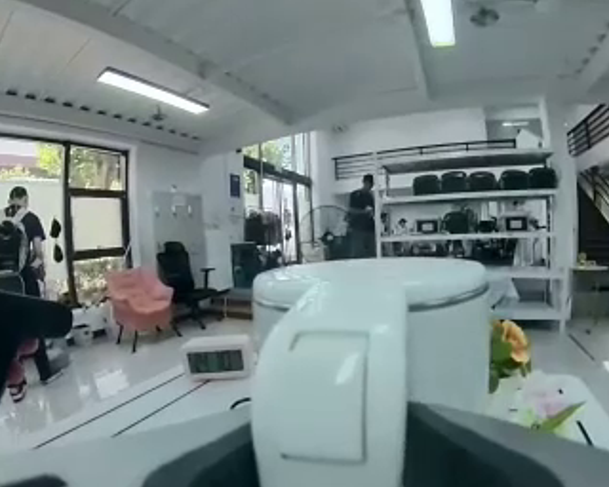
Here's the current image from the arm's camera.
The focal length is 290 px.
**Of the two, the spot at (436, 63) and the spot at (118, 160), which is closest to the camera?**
the spot at (436, 63)

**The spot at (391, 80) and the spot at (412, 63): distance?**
0.41 m

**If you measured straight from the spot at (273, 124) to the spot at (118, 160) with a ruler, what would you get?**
2.35 m

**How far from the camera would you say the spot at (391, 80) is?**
3.01 m

